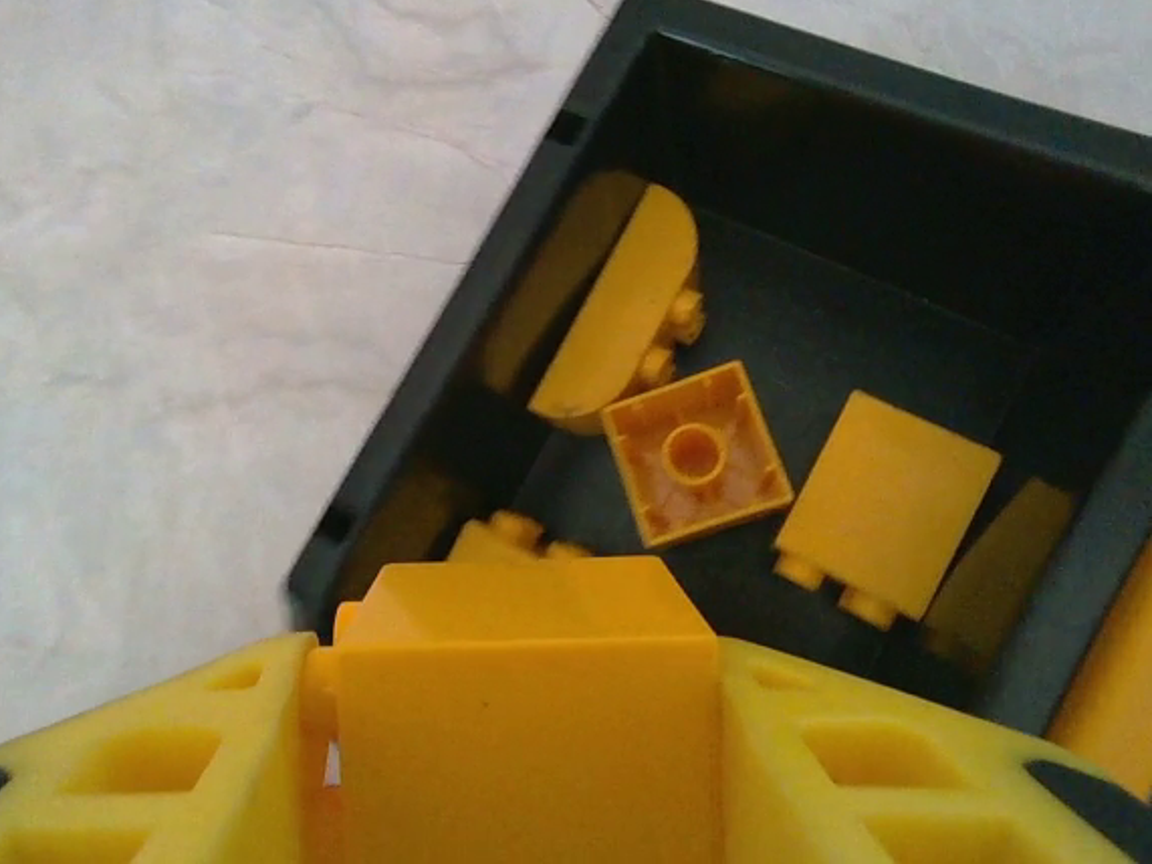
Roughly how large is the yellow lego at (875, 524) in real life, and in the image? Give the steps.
Actual span ≈ 3.9 cm
Opposite edges: (845, 586), (927, 422)
Span in pixels = √((927 - 845)² + (586 - 422)²) = 183 px
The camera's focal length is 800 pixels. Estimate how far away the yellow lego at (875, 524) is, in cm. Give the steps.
Distance = focal length × actual span / span in pixels = 800 × 3.9 / 183 = 17.0 cm
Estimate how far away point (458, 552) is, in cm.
19.0
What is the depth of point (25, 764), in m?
0.064
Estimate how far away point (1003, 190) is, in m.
0.145
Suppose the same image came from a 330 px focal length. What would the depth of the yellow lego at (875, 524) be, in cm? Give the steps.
Distance = focal length × actual span / span in pixels = 330 × 3.9 / 183 = 7.0 cm
